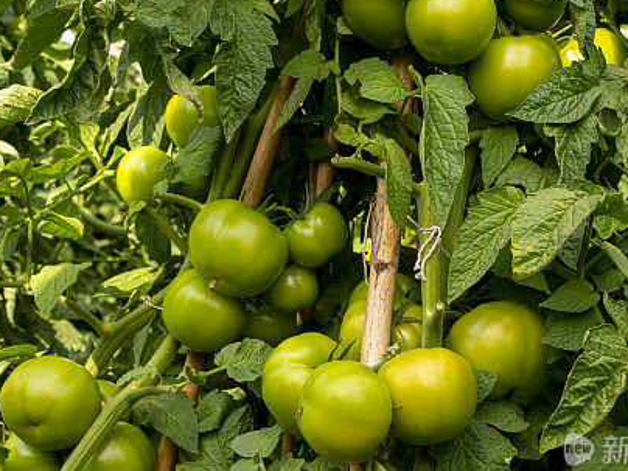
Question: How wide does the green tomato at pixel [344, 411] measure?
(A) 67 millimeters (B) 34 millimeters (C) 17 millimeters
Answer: (A) 67 millimeters

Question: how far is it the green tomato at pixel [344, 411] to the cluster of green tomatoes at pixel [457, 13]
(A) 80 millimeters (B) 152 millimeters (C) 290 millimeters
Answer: (C) 290 millimeters

